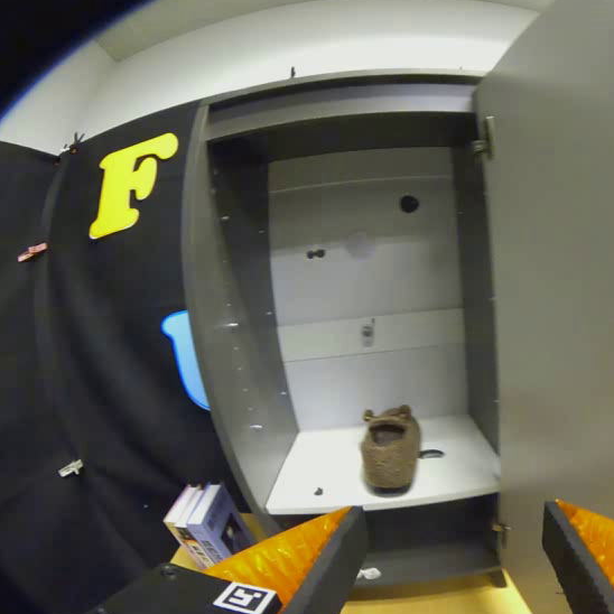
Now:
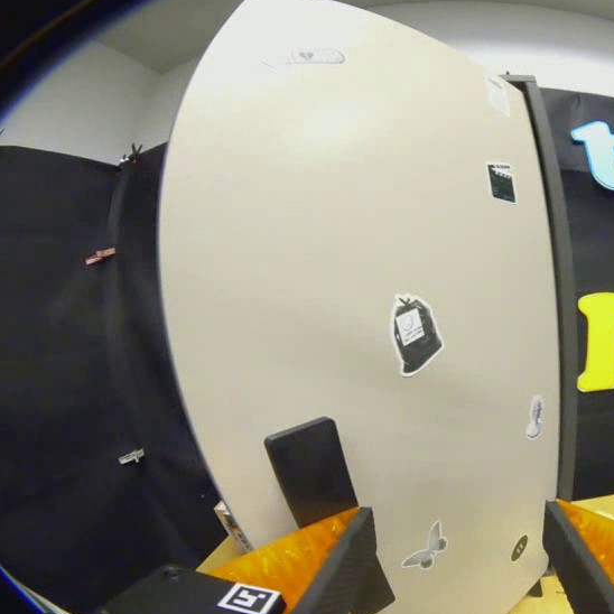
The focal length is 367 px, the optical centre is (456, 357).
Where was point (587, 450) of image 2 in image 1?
hidden
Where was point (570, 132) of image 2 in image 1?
hidden
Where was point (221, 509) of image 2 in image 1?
[172, 519]
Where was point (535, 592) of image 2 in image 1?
[498, 582]
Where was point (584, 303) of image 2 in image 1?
hidden
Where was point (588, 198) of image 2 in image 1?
hidden
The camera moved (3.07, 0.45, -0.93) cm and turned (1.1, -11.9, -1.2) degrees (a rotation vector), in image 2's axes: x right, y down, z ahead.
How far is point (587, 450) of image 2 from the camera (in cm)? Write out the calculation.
Same point in image 1: hidden, so can't triangulate
Depth ≈ 105.9 cm
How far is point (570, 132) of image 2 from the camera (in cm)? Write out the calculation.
Same point in image 1: hidden, so can't triangulate
Depth ≈ 84.9 cm
